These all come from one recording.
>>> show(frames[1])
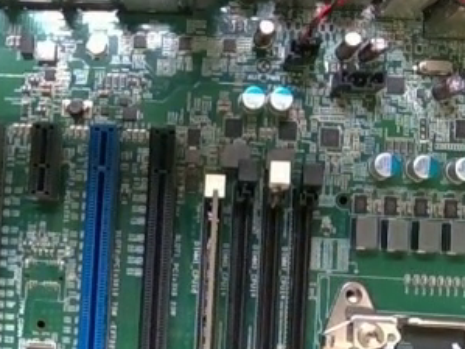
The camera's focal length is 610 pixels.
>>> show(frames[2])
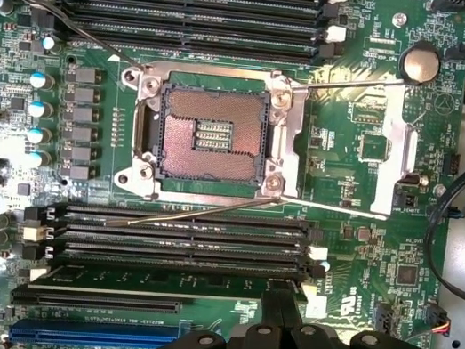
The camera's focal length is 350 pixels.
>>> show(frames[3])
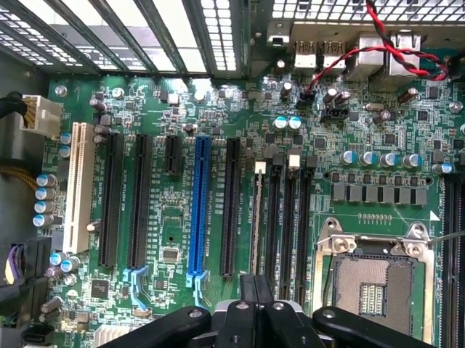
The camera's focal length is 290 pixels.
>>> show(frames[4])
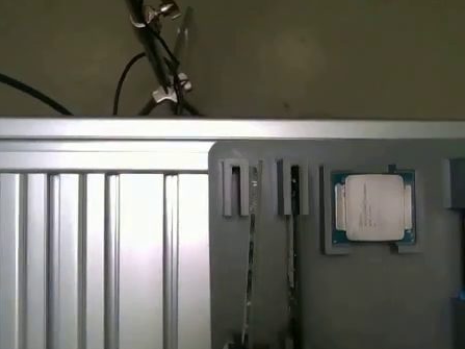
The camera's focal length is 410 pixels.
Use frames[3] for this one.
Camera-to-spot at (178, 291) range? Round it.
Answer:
19 cm
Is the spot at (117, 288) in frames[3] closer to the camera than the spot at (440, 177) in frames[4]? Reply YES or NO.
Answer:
YES
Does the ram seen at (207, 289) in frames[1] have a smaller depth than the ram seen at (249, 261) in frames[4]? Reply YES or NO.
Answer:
YES
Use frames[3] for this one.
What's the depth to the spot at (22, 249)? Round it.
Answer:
17 cm
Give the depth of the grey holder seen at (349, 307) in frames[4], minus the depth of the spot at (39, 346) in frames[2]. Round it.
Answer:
6 cm
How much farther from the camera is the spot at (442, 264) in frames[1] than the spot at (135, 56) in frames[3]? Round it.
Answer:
4 cm
